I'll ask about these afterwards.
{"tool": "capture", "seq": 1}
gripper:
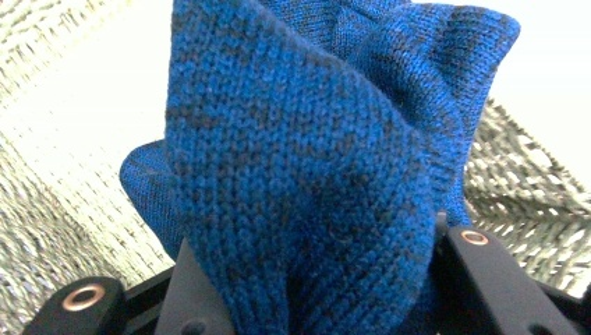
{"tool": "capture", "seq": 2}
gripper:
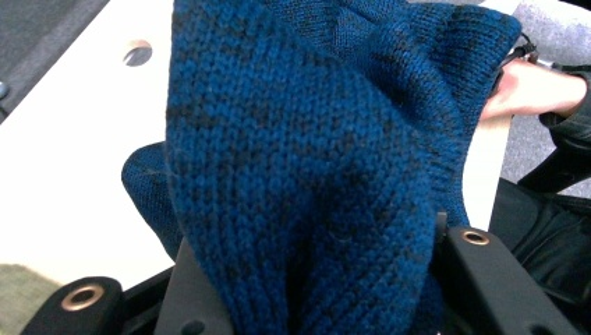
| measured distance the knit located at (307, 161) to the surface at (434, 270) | 0.047 metres |
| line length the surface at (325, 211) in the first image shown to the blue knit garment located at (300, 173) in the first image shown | 0.010 metres |
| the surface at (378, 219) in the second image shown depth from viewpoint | 0.059 metres |
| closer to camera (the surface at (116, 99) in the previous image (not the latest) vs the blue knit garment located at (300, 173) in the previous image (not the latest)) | The blue knit garment located at (300, 173) in the previous image (not the latest) |
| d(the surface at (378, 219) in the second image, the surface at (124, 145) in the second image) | 0.394 metres |
